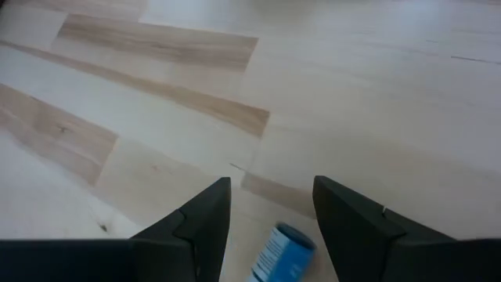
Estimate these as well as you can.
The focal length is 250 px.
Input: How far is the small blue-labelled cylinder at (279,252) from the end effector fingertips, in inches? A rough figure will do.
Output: 1 inch
